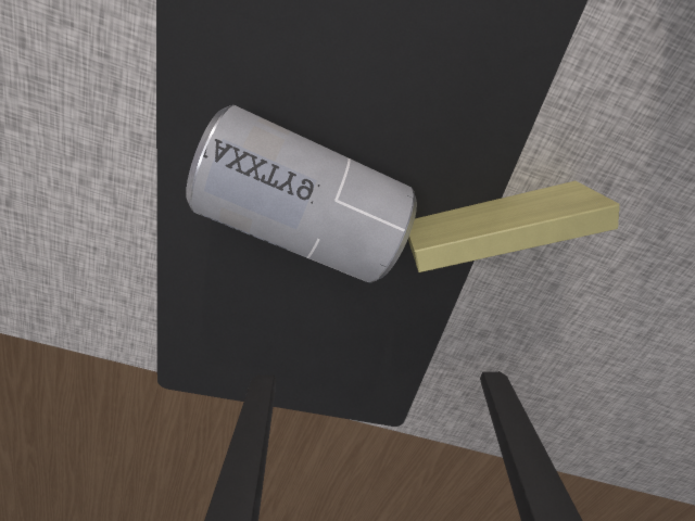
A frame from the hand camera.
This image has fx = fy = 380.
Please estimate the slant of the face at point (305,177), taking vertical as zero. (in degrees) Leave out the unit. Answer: 52
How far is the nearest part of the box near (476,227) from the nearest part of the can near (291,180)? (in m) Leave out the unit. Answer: 0.011
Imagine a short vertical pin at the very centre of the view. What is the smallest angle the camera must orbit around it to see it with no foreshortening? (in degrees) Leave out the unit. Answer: 62
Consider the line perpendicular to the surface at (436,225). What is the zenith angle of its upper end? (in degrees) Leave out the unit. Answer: 90
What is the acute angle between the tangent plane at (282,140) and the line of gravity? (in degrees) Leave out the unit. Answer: 22
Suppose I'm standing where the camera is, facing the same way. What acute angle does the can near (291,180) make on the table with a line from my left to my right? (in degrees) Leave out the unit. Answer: 25
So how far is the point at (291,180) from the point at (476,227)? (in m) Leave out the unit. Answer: 0.118
